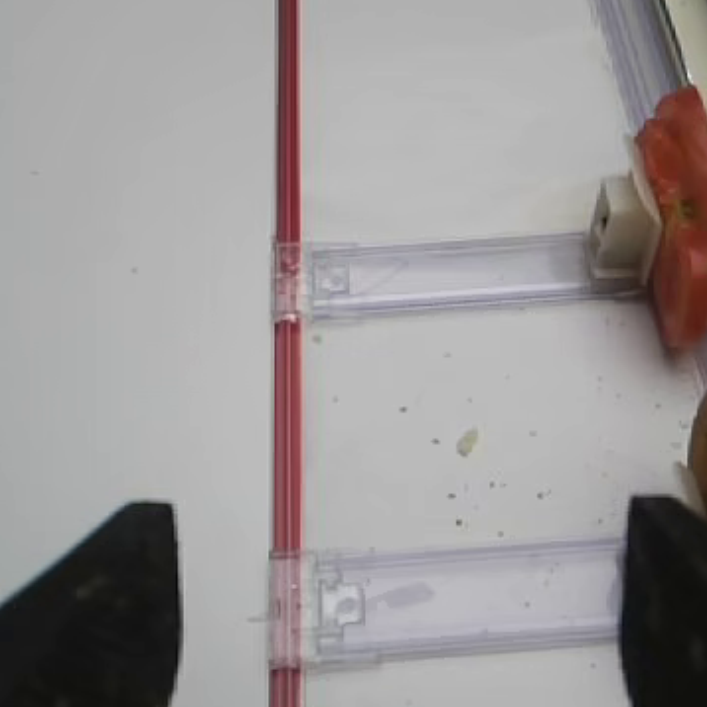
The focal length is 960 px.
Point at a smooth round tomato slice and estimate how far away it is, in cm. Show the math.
Position in the image: (684, 261)
Edge pixels: (682, 218), (682, 348)
Span in pixels = 348 - 218 = 130 px
Real span: about 4.8 cm
Depth = focal length * real span / span in pixels = 960 * 4.8 / 130 = 35.4 cm
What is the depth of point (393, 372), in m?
0.385
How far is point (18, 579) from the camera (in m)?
0.342
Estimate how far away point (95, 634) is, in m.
0.091
